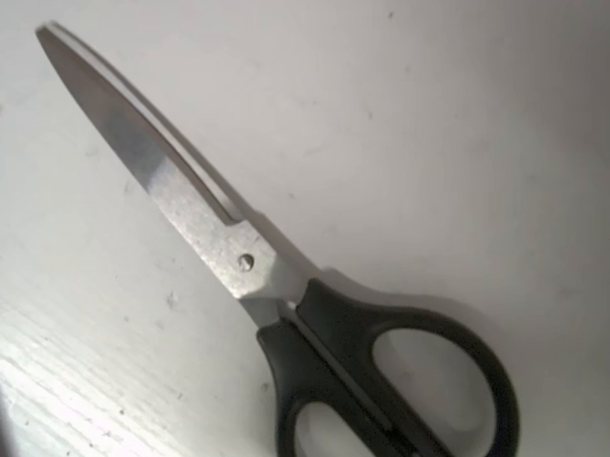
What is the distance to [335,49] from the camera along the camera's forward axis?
0.401ft

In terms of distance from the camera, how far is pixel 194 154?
4.61 inches

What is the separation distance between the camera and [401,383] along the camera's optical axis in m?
0.122

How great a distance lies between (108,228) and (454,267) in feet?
0.317

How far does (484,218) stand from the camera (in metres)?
0.125

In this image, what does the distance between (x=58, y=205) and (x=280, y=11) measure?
7.7 cm

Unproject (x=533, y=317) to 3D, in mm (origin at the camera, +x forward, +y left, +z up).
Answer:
(126, -64, -24)

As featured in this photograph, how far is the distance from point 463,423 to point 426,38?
0.329ft

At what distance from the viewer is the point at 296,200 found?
0.120 metres

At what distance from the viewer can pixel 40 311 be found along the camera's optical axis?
11.1cm

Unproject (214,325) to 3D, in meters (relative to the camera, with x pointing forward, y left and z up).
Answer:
(0.116, 0.026, -0.026)

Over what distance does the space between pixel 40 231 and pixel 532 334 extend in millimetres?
141

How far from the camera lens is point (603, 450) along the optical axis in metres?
0.128

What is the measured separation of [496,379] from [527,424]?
0.024 m

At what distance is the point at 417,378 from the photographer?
123 millimetres

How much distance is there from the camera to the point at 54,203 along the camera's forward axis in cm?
11.2

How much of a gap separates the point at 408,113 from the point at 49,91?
9.7 centimetres

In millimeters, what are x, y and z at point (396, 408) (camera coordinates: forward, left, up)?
(115, -25, -46)
